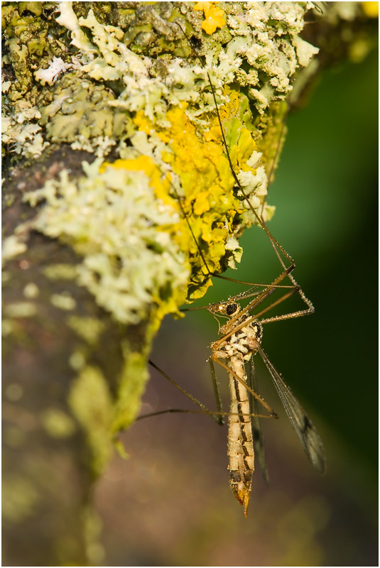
3D dist the crane fly at (240, 358) to pixel (101, 3) (metres) ... 0.034
distant one of pixel (136, 116), the crane fly ... crane fly
pixel (101, 3) camera range (metres) ... 0.049
distance from camera to pixel (62, 67) (metres) ... 0.049
pixel (145, 254) camera distance (metres) ... 0.044
